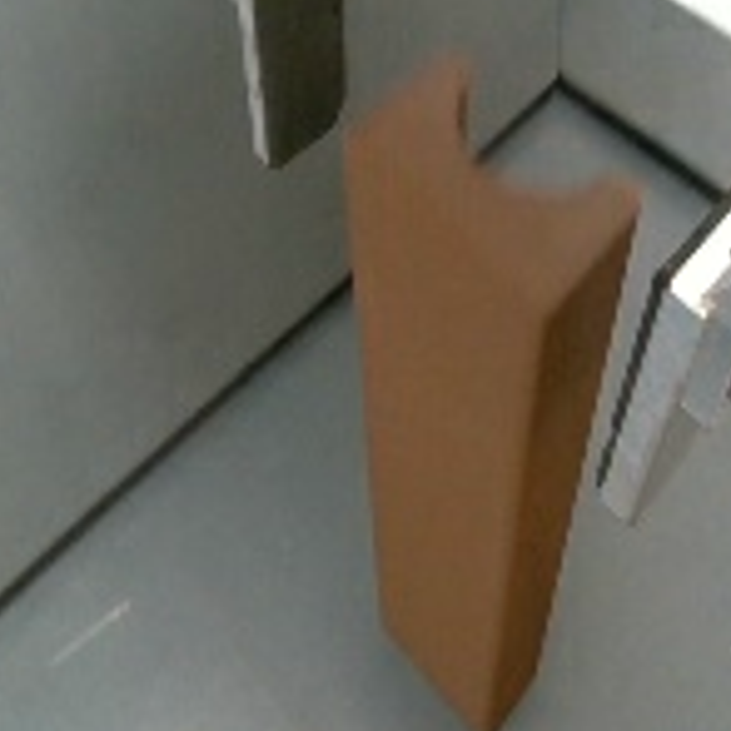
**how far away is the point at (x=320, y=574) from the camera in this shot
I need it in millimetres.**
268 mm or so.

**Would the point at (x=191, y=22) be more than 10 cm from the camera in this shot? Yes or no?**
Yes.

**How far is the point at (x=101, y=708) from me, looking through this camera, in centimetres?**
Around 25.0 cm.

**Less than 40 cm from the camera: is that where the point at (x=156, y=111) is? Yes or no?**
Yes.

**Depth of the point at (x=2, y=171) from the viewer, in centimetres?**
I'd say 26.5 cm.

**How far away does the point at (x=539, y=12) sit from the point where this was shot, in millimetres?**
373 mm from the camera.

